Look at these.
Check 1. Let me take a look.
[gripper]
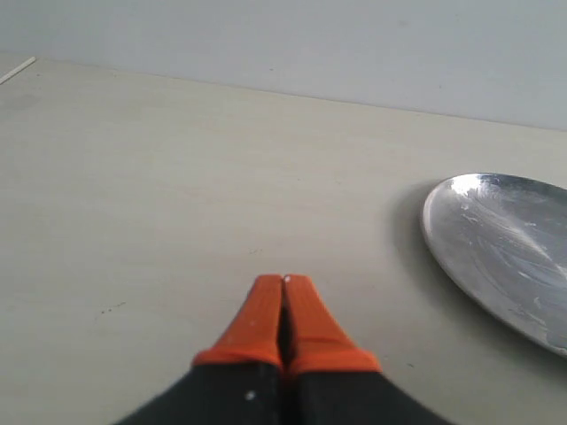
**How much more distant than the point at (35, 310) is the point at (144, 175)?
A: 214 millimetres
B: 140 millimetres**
B

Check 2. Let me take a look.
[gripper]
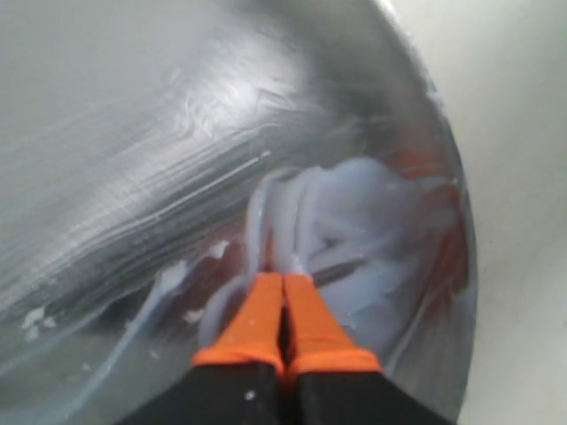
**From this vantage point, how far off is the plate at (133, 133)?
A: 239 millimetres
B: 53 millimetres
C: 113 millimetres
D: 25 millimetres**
C

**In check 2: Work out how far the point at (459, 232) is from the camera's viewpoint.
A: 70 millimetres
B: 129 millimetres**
B

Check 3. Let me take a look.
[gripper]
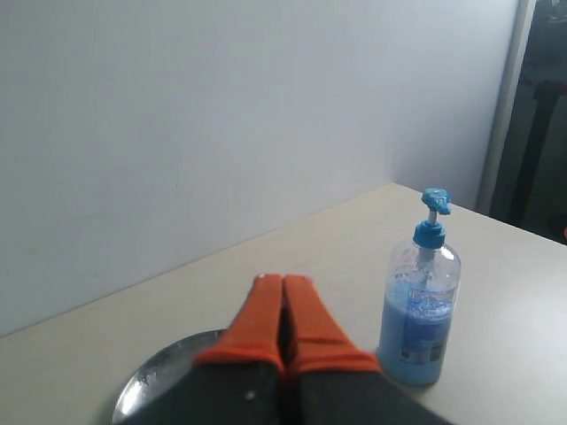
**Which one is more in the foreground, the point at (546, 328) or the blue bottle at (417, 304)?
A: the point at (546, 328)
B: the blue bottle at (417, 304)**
B

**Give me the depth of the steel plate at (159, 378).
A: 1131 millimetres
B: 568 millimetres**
B

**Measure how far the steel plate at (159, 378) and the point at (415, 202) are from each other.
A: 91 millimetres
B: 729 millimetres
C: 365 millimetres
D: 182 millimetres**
B

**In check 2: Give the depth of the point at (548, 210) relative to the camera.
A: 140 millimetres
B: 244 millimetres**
A

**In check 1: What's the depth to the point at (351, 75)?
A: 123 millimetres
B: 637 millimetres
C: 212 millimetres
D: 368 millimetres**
B

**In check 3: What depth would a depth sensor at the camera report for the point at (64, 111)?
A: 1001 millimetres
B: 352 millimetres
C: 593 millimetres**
C

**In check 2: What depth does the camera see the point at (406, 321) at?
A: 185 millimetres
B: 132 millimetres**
B

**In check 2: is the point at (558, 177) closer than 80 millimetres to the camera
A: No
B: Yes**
A

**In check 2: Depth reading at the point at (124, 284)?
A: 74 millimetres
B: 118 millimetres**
B

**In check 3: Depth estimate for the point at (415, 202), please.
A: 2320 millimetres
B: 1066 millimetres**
B

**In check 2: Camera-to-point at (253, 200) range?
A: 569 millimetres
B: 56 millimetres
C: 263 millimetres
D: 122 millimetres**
D

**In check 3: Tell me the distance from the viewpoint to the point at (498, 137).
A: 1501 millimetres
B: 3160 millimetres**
A

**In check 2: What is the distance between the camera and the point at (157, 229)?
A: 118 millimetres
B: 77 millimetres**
A

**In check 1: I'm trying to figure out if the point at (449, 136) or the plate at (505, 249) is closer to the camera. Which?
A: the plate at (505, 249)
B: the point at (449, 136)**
A

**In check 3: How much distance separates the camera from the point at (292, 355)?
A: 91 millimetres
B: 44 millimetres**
A

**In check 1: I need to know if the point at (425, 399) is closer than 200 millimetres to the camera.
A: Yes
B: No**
B

